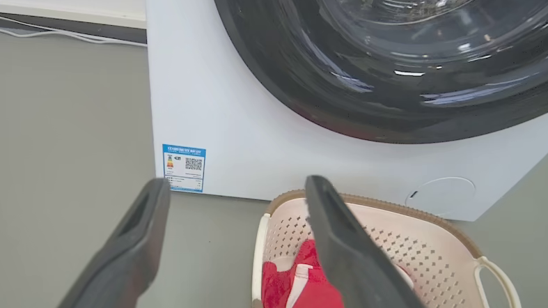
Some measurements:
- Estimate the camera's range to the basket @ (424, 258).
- It's 21.5 inches away.
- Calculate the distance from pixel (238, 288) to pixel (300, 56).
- Best guess: 15.1 inches.
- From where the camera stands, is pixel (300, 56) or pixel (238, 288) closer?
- Pixel (300, 56).
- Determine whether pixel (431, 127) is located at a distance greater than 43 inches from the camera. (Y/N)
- N
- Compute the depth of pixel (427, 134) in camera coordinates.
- It's 19.4 inches away.
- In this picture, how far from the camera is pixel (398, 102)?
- Its depth is about 18.4 inches.
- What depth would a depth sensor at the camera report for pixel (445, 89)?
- It's roughly 18.3 inches from the lens.
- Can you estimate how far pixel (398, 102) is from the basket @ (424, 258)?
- Roughly 10.0 inches in a straight line.
